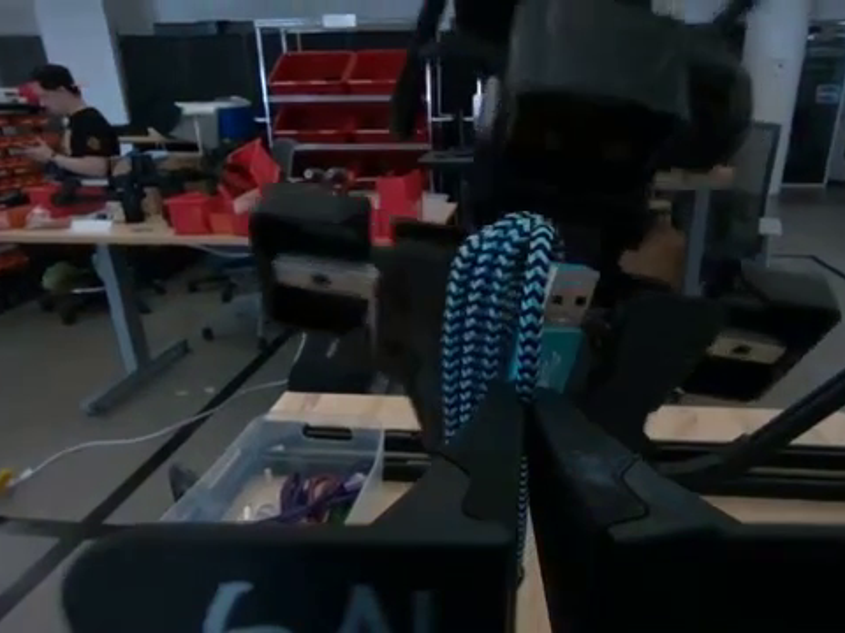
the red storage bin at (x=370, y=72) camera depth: 370.5 centimeters.
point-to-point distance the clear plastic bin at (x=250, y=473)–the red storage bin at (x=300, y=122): 355.0 centimeters.
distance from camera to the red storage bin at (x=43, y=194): 232.5 centimeters.
